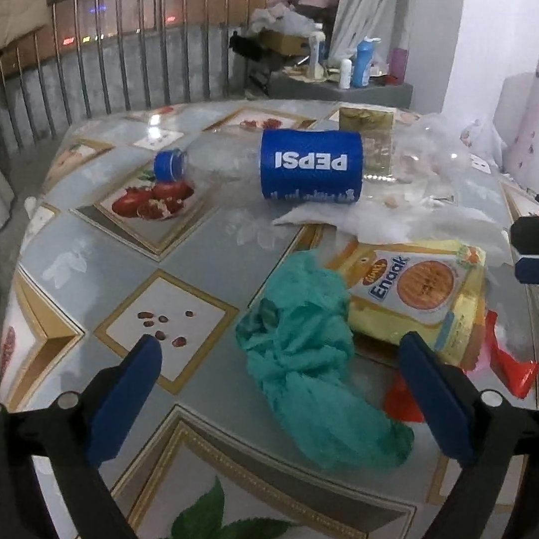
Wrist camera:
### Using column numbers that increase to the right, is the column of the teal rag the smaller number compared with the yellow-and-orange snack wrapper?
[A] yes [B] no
[A] yes

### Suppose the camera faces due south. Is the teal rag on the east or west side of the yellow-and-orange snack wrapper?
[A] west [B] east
[B] east

